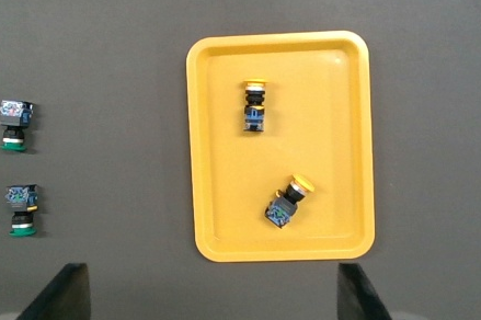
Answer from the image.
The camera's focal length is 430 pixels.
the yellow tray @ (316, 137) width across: 26cm.
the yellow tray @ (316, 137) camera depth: 64cm.
